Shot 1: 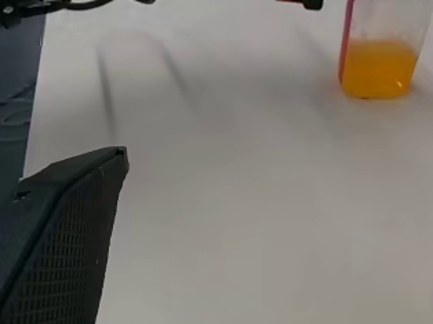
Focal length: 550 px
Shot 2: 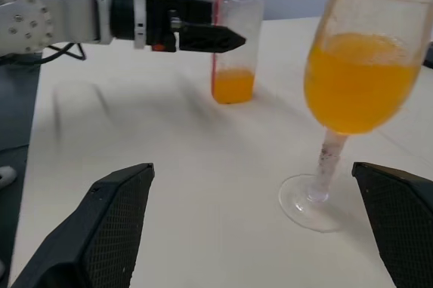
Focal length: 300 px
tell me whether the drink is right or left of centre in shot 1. Right
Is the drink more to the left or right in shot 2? Right
